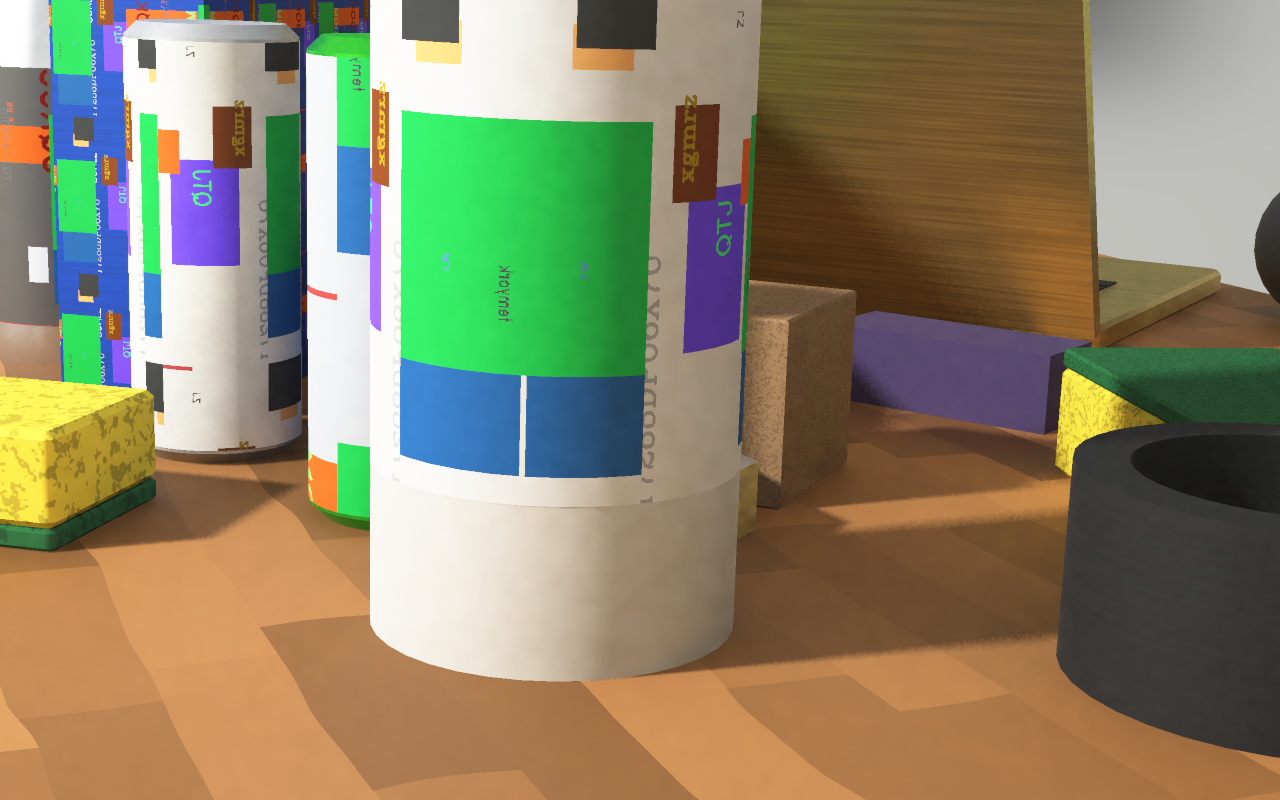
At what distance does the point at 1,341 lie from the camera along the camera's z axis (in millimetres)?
733

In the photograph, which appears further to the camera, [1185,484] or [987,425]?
[987,425]

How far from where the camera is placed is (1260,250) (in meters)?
0.902

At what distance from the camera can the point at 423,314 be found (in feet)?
1.362

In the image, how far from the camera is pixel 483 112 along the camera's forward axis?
0.398 metres

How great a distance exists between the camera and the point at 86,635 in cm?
44.2

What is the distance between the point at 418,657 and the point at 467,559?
0.095 feet

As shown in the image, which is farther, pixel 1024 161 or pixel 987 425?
pixel 1024 161

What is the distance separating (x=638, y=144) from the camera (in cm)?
40.0

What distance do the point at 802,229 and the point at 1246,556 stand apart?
48.2cm

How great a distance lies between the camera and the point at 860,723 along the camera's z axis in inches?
15.94

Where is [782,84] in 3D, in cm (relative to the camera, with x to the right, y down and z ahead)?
(6.1, -13.5, 82.1)

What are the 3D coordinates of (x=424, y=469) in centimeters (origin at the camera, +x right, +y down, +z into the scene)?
(-4.8, 1.5, 42.2)

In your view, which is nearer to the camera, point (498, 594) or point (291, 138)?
point (498, 594)

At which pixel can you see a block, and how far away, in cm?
(960,370), 68.4 cm

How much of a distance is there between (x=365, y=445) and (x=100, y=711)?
0.139 metres

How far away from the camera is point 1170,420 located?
21.03 inches

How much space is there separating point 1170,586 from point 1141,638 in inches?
0.57
